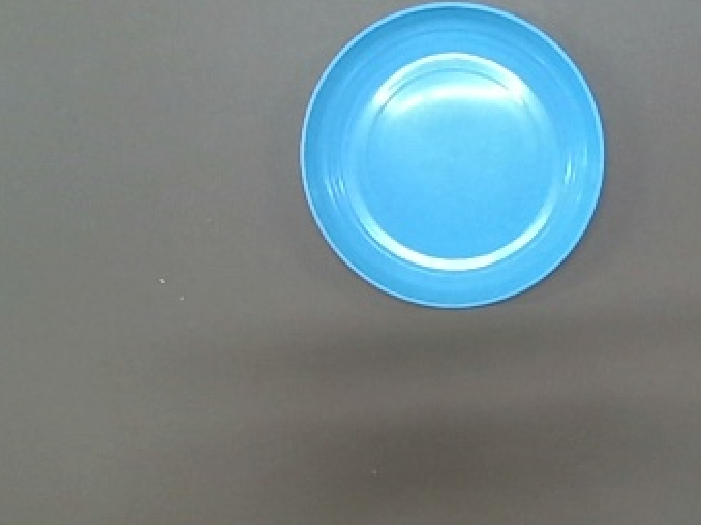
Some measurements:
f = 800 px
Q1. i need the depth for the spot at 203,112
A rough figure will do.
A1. approximately 56 centimeters

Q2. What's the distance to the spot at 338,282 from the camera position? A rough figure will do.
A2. approximately 56 centimeters

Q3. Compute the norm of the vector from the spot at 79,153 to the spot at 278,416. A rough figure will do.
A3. approximately 23 centimeters

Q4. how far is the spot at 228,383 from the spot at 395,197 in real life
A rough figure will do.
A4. approximately 18 centimeters

